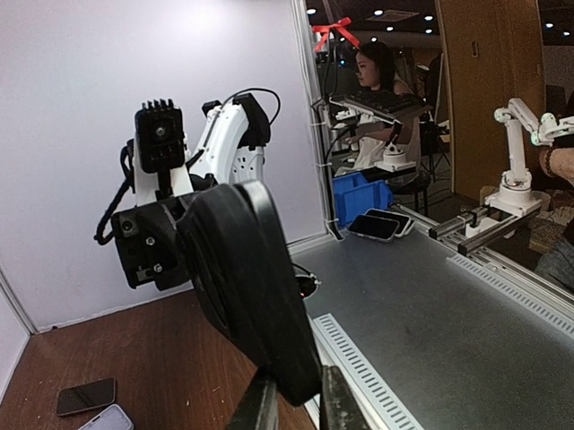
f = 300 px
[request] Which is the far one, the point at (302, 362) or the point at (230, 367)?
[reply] point at (230, 367)
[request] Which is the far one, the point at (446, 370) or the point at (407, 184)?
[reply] point at (407, 184)
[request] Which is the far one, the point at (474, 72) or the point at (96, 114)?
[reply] point at (474, 72)
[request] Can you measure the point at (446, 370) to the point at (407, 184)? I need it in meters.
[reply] 1.228
